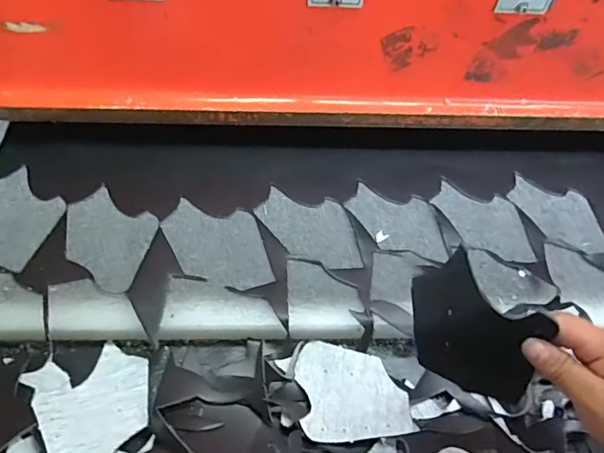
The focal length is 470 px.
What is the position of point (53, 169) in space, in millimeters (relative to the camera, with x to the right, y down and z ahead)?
(-320, -73, 596)

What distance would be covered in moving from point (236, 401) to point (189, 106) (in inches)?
14.01

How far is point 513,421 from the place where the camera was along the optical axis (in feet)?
1.59

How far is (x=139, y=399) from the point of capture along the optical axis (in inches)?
18.21

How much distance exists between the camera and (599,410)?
0.32m

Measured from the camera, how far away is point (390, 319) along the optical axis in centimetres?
51.1

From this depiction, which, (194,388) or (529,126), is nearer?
(194,388)

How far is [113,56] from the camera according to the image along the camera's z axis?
54.0cm

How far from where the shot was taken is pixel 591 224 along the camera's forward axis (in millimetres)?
630

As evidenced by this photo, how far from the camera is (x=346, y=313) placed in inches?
20.34

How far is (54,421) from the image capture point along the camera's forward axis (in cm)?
42.1

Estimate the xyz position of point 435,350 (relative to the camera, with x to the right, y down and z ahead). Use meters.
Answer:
(0.110, 0.103, 0.393)

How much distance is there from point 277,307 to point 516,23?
0.42 metres

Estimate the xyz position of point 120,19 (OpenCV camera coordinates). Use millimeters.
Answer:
(-197, -225, 510)

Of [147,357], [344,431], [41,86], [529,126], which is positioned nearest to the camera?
[344,431]

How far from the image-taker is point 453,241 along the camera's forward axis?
0.59 m

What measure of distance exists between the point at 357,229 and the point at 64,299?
34.2 cm

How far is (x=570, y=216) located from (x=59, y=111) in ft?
2.20

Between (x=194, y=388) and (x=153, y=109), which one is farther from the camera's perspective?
(x=153, y=109)

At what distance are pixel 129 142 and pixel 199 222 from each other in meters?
0.19

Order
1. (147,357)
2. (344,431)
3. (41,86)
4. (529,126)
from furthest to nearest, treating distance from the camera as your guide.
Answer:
(529,126), (41,86), (147,357), (344,431)

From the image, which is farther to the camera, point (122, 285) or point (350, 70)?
point (350, 70)

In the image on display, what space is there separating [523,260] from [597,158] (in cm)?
25.2
